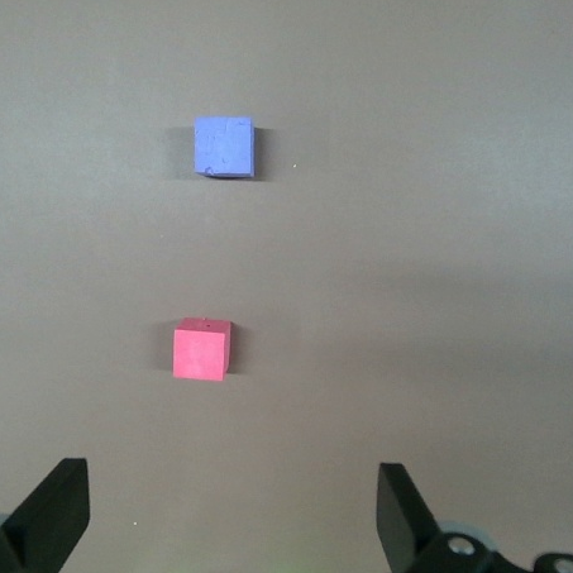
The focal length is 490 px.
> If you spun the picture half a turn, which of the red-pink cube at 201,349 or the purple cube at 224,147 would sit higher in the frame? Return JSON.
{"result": "the red-pink cube"}
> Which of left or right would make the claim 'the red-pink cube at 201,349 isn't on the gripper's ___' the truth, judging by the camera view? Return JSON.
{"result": "right"}
